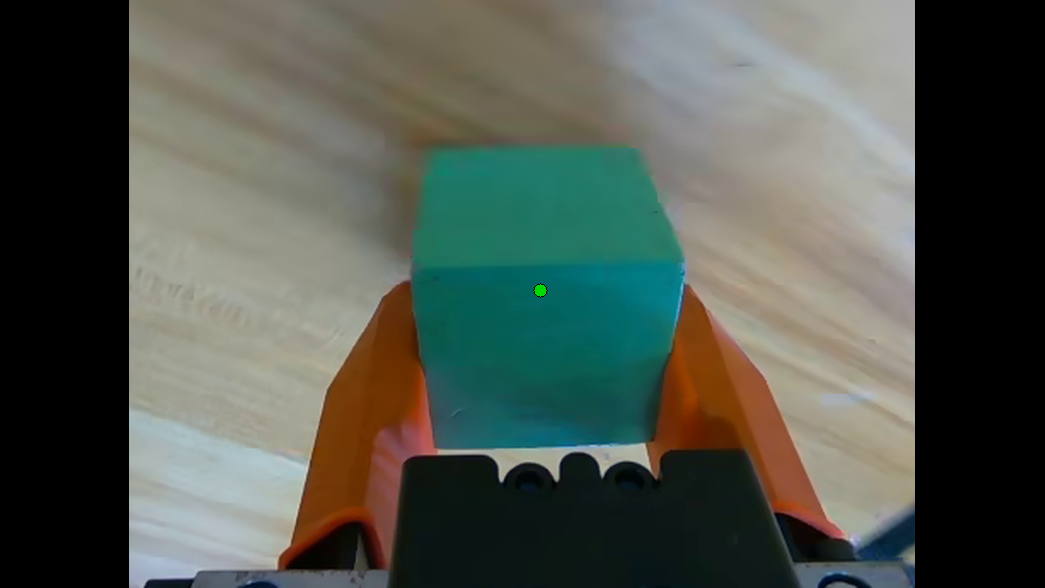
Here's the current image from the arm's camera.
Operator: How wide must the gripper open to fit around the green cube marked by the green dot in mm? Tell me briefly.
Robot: Best guess: 41 millimeters.
